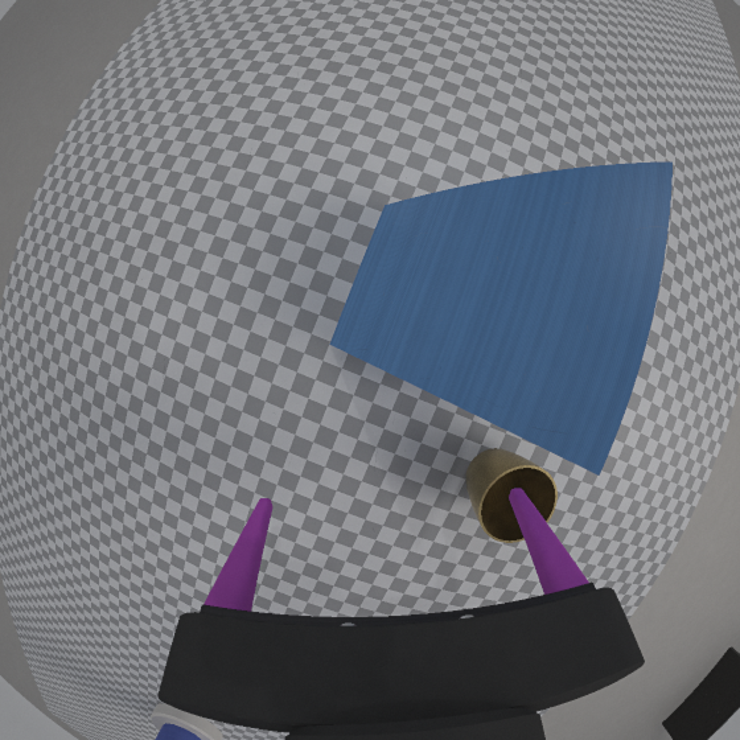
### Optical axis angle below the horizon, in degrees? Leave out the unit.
86

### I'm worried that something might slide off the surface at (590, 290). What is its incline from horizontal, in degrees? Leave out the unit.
58

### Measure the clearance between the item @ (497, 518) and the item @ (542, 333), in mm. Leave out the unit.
33

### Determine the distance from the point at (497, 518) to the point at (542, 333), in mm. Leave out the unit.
140

